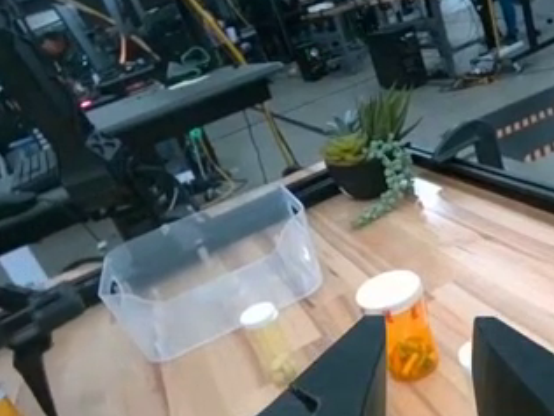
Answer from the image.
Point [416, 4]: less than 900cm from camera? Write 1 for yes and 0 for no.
1
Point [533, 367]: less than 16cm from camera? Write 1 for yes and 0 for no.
1
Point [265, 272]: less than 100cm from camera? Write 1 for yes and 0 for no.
1
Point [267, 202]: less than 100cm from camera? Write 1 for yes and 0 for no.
1
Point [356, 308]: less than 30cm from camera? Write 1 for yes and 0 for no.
0
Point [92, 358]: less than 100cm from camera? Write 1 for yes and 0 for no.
1
